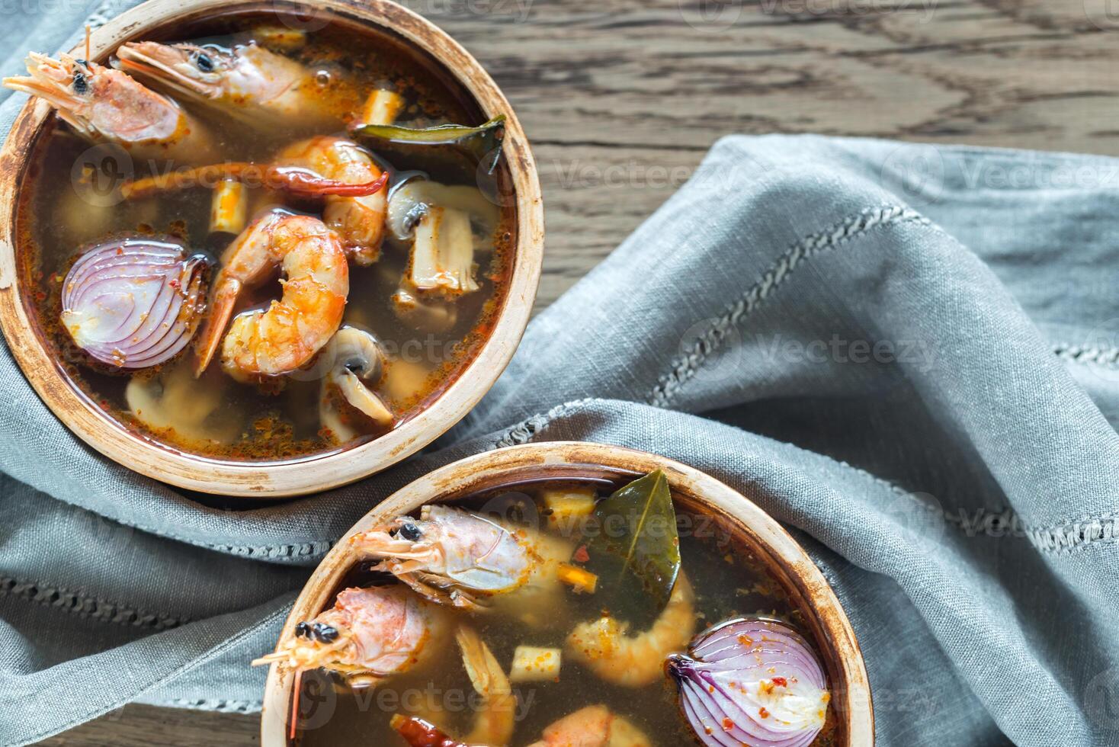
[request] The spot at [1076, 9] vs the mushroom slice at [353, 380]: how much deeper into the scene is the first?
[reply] roughly 126mm
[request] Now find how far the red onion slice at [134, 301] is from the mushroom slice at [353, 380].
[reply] roughly 67mm
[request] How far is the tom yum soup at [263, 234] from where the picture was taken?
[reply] roughly 477mm
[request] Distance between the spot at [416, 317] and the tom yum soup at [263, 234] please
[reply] roughly 52mm
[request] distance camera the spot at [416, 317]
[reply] roughly 488mm
